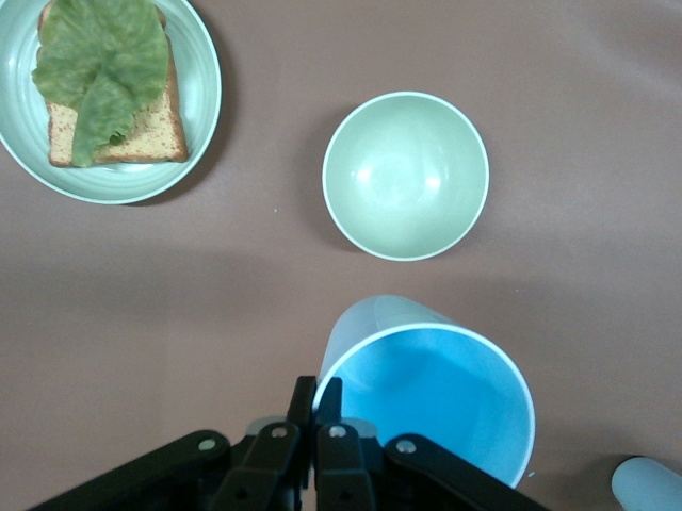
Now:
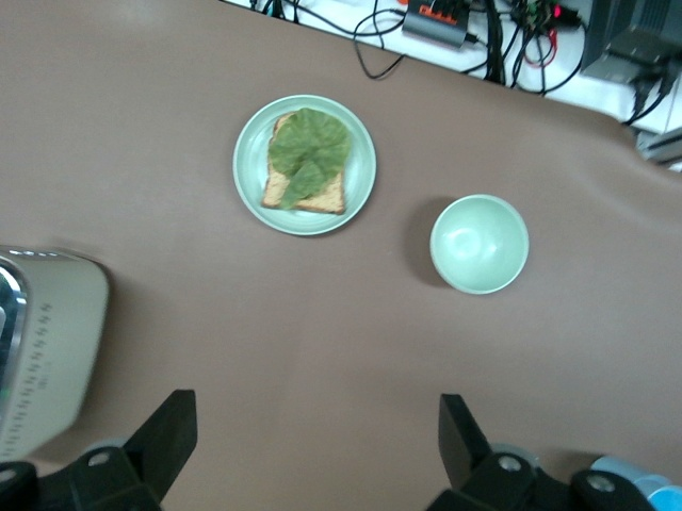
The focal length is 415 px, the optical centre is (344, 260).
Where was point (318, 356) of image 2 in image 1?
[196, 376]
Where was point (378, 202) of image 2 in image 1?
[245, 131]
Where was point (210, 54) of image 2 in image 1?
out of view
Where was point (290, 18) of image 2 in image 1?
out of view
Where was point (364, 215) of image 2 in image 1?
[227, 155]
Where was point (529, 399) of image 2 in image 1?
hidden
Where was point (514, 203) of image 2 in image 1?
[468, 99]
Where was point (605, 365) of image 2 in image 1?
[630, 333]
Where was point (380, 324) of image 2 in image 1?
[280, 318]
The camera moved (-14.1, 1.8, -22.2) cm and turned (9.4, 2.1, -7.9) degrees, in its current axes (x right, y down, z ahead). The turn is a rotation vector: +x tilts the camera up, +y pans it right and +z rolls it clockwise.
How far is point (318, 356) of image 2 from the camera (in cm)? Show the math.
In image 1: (196, 376)
Lens distortion: small
Corrected for the turn = (196, 376) rotated by (-9.4, -2.1, 7.9) degrees = (149, 431)
Disparity in x = 149 − 318 = -169 px
Pixels from centre = 149 − 344 = -195 px
Depth = (focal length × move right − pixels from centre × move ahead) / disparity = (415 × (-14.1) − (-195) × (-22.2)) / (-169) = (-5851.5 − 4329) / (-169) = -10180.5 / (-169) = 60.2 cm
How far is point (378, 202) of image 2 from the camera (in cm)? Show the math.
In image 1: (245, 131)
Lens distortion: small
Corrected for the turn = (245, 131) rotated by (-9.4, -2.1, 7.9) degrees = (247, 189)
Disparity in x = 247 − 378 = -131 px
Pixels from centre = 247 − 344 = -97 px
Depth = (focal length × move right − pixels from centre × move ahead) / disparity = (415 × (-14.1) − (-97) × (-22.2)) / (-131) = (-5851.5 − 2153.4) / (-131) = -8004.9 / (-131) = 61.1 cm
